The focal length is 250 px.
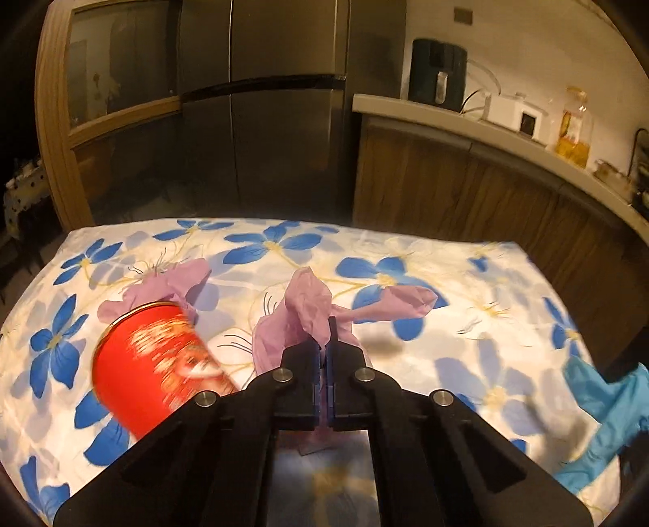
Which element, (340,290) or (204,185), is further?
(204,185)

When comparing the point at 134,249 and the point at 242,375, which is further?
the point at 134,249

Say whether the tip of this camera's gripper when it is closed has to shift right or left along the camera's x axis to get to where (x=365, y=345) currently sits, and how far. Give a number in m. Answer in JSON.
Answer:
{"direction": "right", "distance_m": 0.030}

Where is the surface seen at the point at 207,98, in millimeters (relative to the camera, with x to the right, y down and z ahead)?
(-412, -598, 681)

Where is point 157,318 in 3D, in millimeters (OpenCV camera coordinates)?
(-87, 27, 108)

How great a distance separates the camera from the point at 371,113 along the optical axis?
59.3cm

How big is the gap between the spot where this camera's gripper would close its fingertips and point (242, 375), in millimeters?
61

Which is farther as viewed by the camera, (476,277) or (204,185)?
(204,185)

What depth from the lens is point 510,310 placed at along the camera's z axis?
0.21m

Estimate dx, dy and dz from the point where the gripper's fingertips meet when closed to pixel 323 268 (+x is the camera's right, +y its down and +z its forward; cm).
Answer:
(0.1, -3.2, 9.3)

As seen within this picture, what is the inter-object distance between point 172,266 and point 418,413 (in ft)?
0.78

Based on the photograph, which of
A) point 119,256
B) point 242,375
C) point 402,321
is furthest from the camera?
point 119,256

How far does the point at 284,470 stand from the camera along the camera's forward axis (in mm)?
97

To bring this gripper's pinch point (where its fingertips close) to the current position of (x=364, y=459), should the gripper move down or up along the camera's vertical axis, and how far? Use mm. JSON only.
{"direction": "down", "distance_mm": 69}

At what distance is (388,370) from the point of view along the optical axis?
14.9cm

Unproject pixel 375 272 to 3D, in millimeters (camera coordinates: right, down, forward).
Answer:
(48, 7, 226)

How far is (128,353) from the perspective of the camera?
0.09 m

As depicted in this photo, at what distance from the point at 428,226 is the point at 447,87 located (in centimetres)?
53.4

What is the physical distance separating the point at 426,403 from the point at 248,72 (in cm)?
82.0

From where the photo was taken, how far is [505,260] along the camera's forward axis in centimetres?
28.5

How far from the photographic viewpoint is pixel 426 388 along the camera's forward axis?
0.451 ft

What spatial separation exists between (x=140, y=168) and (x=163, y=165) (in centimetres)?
12.0

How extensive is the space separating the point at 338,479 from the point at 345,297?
13.4 centimetres

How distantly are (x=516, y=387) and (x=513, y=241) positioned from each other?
0.63 meters

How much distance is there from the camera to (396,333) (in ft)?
0.57

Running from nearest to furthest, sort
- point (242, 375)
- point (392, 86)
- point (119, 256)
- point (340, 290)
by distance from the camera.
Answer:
point (242, 375) < point (340, 290) < point (119, 256) < point (392, 86)

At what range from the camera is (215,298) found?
7.45 inches
